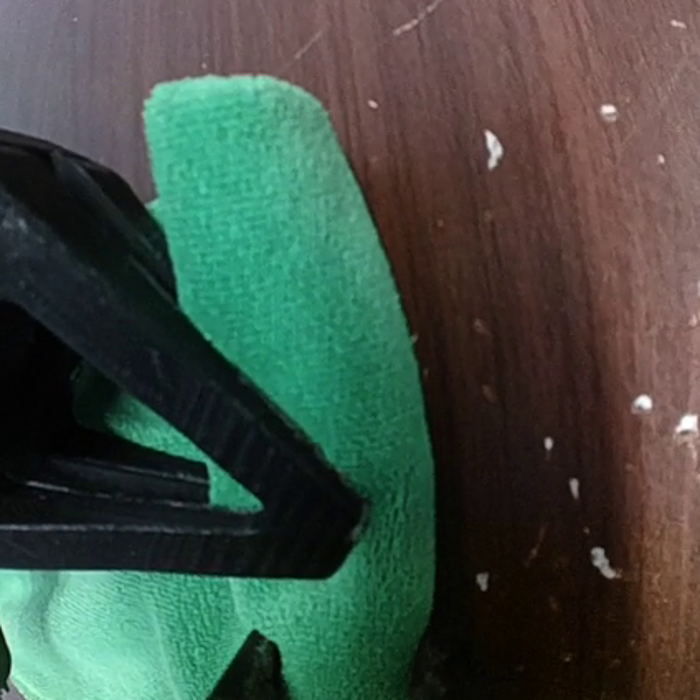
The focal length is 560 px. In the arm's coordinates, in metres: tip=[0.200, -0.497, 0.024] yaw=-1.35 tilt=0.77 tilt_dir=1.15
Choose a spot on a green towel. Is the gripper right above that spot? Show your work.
Green towel: at (286, 284)
Spot straight below the gripper: (345, 654)
Error right in the image ~ -0.001 m
Error up in the image ~ 0.066 m
Image right, in the arm's axes = (cos(yaw), sin(yaw)) = (cos(-1.35), sin(-1.35)) = (0.219, -0.976)
Image up, in the arm's axes = (-sin(yaw), cos(yaw)) = (0.976, 0.219)
Move = error right * image right + error up * image up = -0.001 * (0.219, -0.976) + 0.066 * (0.976, 0.219) = (0.064, 0.015) m
New position = tip + move = (0.200, -0.497) + (0.064, 0.015) = (0.264, -0.482) m
Length of the move = sqrt(0.064**2 + 0.015**2) = 0.066 m
Lined up (within 0.02 m)? 0.066 >= 0.02, so no
